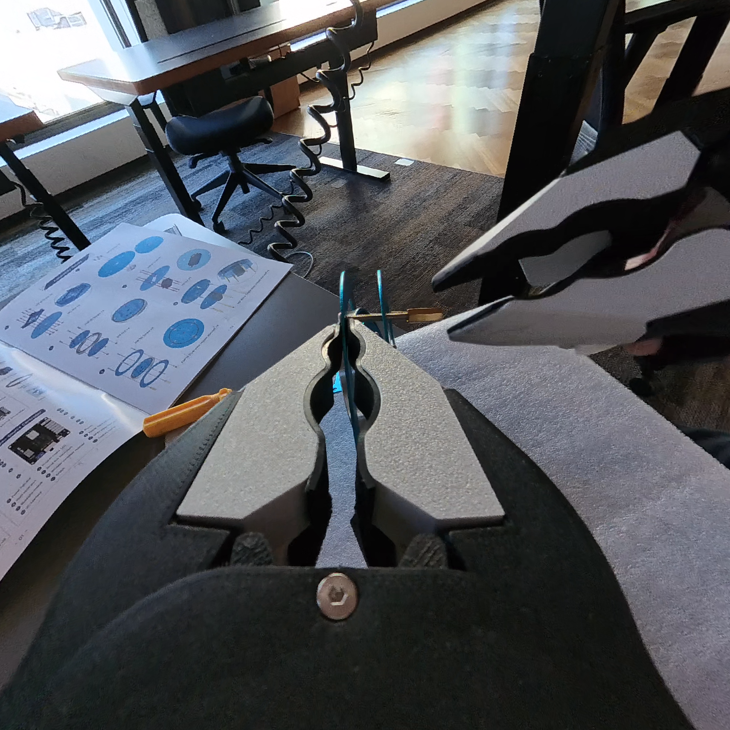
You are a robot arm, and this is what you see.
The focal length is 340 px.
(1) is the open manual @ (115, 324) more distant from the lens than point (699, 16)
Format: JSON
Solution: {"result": false}
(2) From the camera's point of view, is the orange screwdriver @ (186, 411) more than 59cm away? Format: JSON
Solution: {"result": false}
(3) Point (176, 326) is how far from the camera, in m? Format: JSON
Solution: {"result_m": 0.333}
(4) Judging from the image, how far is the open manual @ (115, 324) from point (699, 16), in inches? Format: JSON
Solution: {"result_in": 61.8}
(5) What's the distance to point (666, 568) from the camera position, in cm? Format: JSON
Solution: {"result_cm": 17.9}
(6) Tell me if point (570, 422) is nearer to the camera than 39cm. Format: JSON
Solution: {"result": true}
